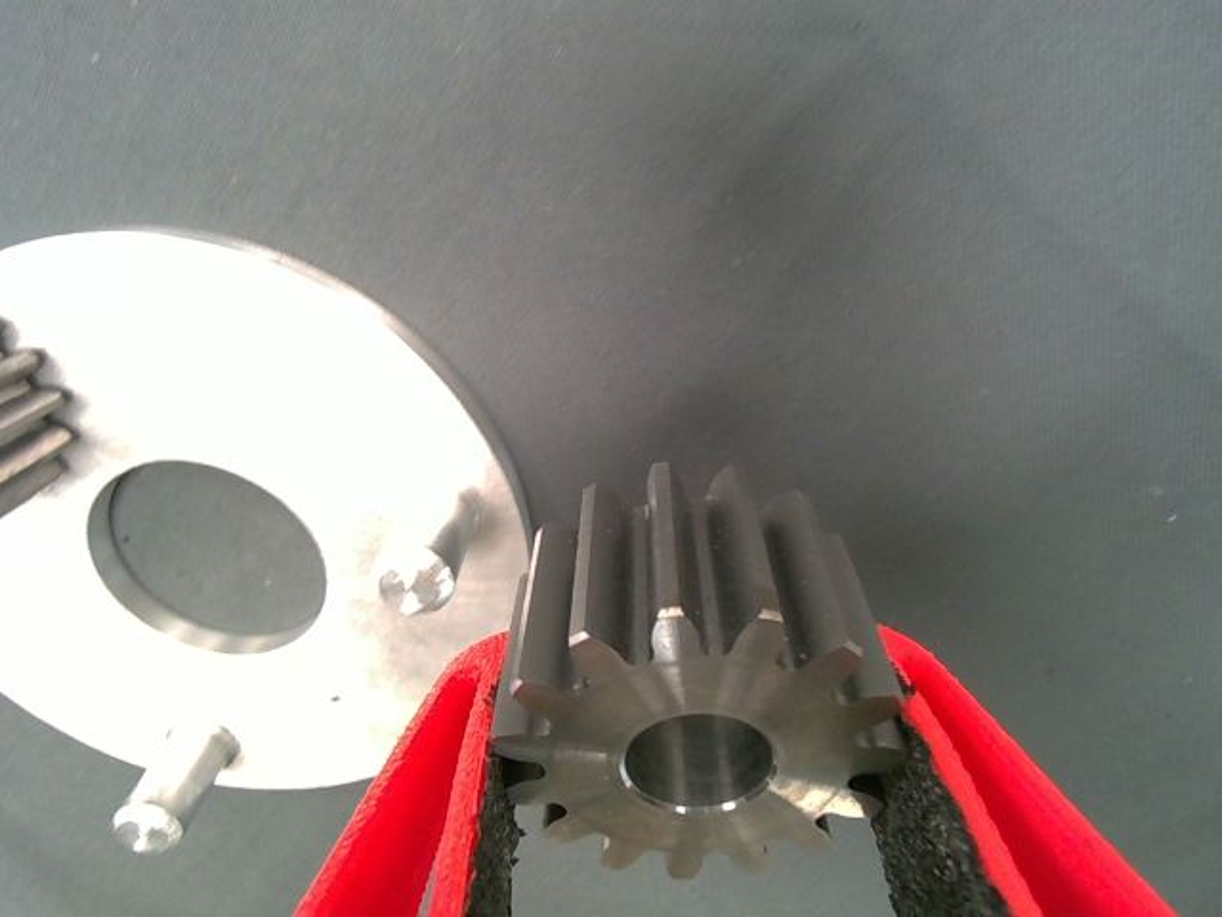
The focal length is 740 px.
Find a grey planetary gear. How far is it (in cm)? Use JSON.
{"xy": [697, 698], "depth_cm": 7.1}
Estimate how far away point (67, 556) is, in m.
0.14
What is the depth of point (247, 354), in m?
0.12
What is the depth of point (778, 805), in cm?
7.9
